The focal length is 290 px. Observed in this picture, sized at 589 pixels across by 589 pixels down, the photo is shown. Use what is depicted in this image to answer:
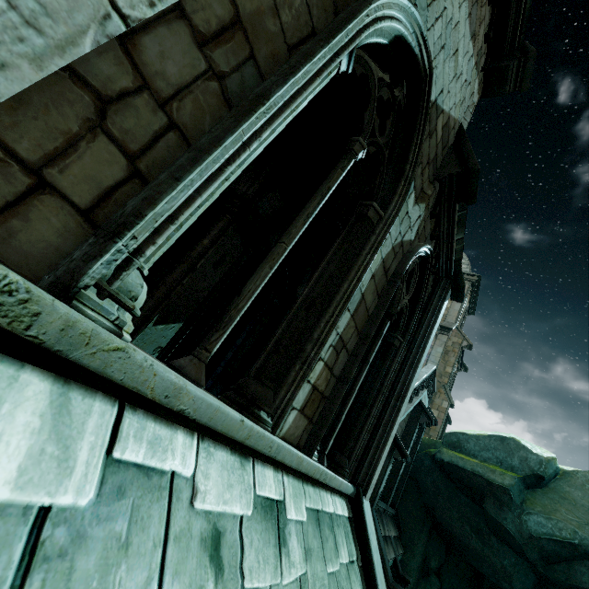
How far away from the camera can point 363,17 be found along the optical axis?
229 cm

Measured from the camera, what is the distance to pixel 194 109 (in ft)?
4.99

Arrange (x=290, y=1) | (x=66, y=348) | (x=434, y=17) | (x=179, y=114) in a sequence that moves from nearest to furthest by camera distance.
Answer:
(x=66, y=348) < (x=179, y=114) < (x=290, y=1) < (x=434, y=17)

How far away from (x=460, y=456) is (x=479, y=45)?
14.7 meters

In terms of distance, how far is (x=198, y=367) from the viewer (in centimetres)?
201

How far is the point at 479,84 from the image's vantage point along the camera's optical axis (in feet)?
20.1

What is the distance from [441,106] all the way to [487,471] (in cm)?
1370

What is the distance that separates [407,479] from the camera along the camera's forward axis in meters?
14.9

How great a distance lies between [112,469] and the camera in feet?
4.15

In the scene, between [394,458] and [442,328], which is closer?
[394,458]

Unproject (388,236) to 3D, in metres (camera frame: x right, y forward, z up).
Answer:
(1.32, 4.12, 0.81)

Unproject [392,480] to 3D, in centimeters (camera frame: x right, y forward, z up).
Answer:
(399, 1198, -758)

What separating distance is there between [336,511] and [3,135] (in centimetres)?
513

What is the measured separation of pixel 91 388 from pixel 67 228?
69 centimetres

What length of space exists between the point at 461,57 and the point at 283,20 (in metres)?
4.55

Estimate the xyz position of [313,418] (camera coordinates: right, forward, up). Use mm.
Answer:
(230, 3586, -1507)

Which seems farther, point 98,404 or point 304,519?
point 304,519

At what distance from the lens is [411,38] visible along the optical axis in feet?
9.96

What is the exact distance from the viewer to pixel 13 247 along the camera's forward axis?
110cm

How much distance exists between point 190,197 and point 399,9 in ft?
9.25

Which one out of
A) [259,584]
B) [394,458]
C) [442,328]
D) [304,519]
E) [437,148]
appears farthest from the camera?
[442,328]

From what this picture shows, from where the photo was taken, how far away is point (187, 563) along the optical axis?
1.48 m

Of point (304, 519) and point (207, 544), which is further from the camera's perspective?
point (304, 519)
